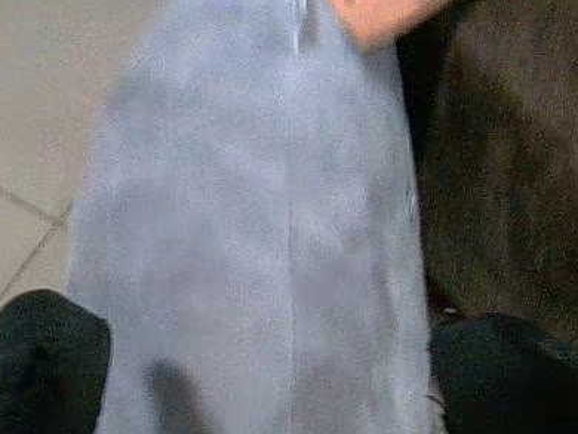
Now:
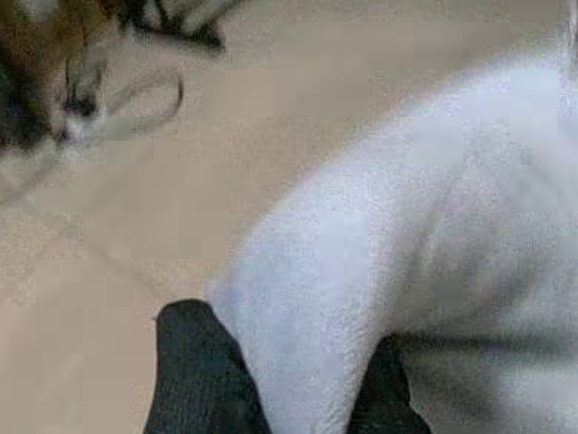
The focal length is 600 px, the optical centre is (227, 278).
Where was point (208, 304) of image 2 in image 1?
on the gripper
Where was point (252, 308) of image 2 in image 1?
moved
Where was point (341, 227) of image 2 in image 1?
moved
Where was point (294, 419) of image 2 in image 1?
moved
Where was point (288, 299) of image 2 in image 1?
moved
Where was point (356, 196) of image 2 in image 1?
moved
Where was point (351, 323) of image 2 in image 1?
moved
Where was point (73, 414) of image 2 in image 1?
out of view
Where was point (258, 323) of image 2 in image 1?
moved
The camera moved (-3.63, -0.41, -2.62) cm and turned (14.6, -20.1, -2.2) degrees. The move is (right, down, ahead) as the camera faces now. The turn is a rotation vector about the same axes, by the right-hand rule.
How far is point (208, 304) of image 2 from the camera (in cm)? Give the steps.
In image 1: it moves with the camera, so can't triangulate
Depth by eye ≈ 8.1 cm
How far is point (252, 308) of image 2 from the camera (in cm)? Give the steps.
In image 1: it moved, so can't triangulate
Depth by eye ≈ 7.1 cm
